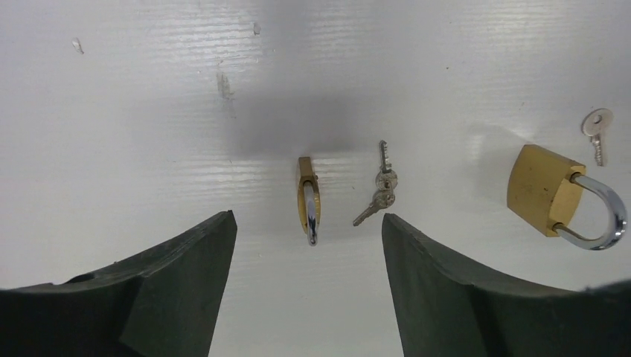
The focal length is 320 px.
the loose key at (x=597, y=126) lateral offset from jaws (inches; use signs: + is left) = -7.4
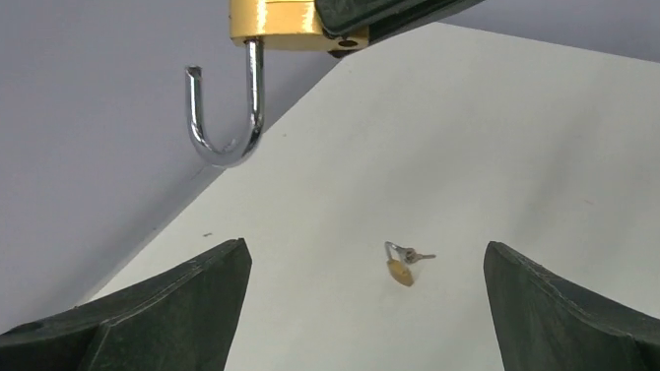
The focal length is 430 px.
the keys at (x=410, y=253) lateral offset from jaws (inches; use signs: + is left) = -1.5
